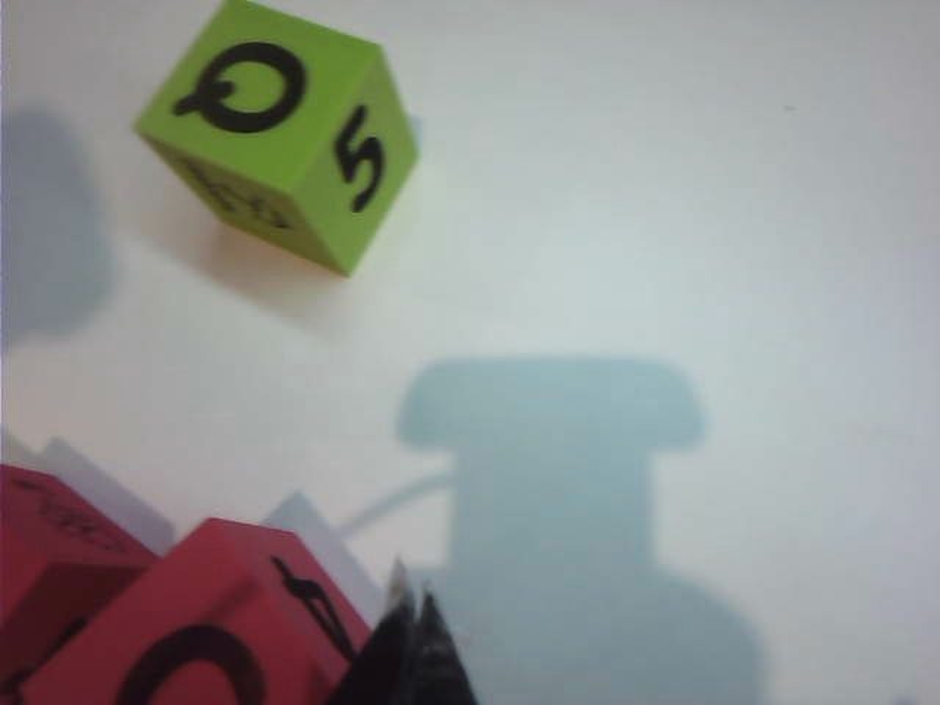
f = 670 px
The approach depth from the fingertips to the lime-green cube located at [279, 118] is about 4.7 in.
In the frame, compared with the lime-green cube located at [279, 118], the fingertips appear lower.
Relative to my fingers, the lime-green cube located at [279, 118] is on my left.
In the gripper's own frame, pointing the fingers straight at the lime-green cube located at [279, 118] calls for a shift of 1.8 in to the left and 1.6 in up.
